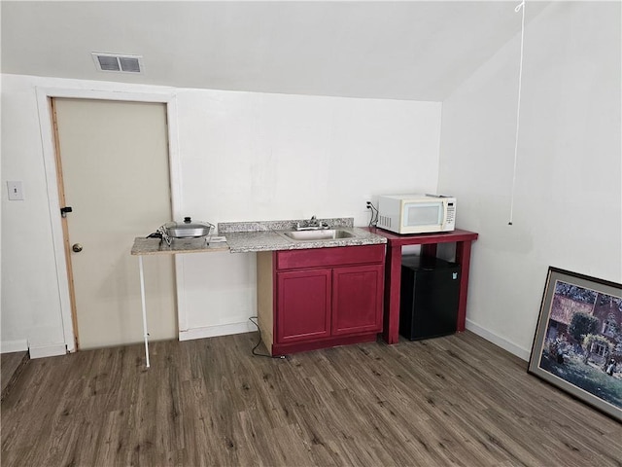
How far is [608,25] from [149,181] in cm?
317

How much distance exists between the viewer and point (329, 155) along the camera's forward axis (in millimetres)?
3520

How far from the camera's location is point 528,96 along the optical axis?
9.57 feet

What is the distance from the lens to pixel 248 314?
3.50 m

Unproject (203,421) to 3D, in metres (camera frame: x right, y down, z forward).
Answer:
(-0.61, 1.07, 2.32)

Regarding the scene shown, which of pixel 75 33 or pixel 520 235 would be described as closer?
pixel 75 33

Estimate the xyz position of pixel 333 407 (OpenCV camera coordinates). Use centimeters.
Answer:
(14, 105, 247)

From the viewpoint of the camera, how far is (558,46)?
268cm

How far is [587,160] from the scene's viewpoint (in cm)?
255

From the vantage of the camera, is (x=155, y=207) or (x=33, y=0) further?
(x=155, y=207)

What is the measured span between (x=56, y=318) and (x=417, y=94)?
3.40 m

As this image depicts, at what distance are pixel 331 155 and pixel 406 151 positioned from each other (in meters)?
0.74

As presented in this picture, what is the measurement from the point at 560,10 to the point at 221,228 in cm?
279

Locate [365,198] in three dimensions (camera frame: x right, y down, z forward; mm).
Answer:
(494, -311, 3686)

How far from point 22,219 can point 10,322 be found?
0.75m

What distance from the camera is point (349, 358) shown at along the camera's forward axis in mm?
3074

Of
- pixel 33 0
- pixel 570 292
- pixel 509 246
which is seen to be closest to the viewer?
pixel 33 0

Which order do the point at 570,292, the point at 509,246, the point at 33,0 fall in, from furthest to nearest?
1. the point at 509,246
2. the point at 570,292
3. the point at 33,0

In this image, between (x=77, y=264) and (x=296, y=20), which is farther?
(x=77, y=264)

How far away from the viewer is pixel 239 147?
3.25m

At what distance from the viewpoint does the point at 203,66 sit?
2842 mm

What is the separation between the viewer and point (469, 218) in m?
3.53

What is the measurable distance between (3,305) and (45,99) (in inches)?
57.6
